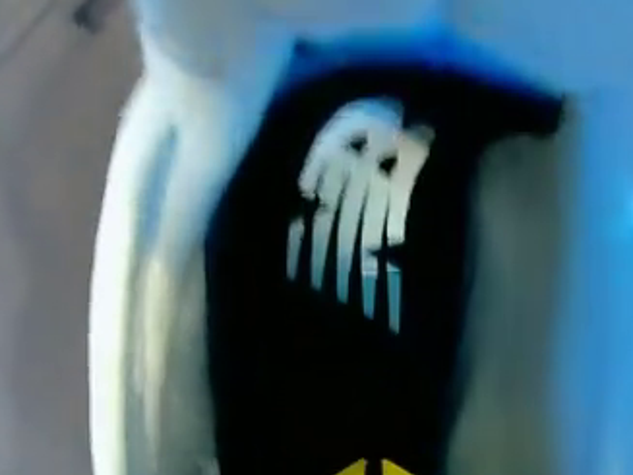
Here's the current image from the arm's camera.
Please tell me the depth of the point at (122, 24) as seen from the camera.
14.9 cm.

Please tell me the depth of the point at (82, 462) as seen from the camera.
14.3 cm.

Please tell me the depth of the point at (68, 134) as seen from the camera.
15.0 cm.

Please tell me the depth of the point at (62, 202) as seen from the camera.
14.8 cm.

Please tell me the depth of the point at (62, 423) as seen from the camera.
14.5 cm.

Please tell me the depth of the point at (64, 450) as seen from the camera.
14.5 cm.

